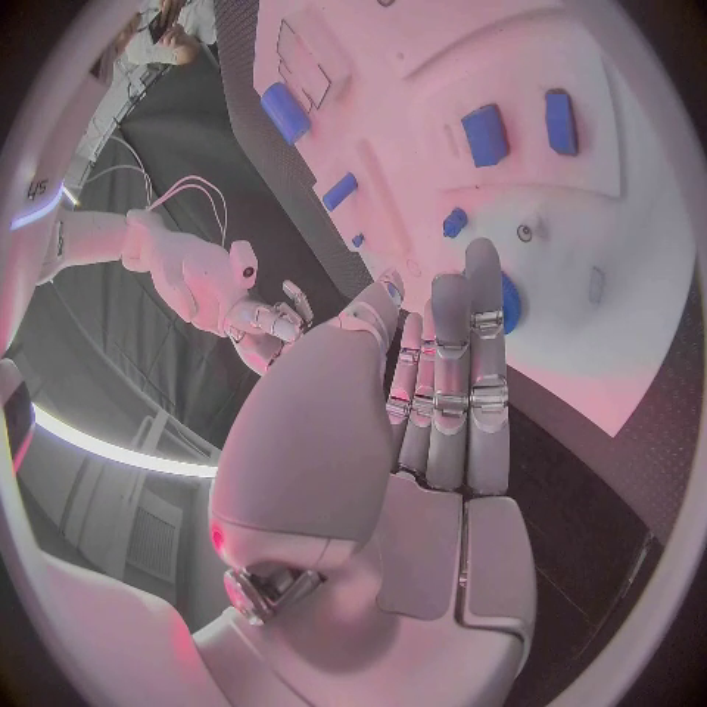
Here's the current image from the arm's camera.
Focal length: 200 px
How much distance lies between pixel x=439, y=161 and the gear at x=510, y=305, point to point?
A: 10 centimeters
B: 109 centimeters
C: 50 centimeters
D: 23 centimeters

A

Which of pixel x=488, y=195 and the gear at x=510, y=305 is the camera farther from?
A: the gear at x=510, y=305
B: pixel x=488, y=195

A

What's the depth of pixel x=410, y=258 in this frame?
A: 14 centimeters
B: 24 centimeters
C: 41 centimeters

B

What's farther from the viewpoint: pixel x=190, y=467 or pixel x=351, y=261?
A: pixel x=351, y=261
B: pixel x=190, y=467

B

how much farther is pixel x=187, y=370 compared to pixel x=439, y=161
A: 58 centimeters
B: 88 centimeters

B

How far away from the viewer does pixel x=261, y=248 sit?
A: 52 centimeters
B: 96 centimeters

B

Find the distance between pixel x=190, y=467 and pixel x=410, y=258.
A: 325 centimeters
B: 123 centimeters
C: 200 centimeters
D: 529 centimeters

C

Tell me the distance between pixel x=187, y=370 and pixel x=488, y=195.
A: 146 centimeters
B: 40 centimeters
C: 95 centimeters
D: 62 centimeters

A

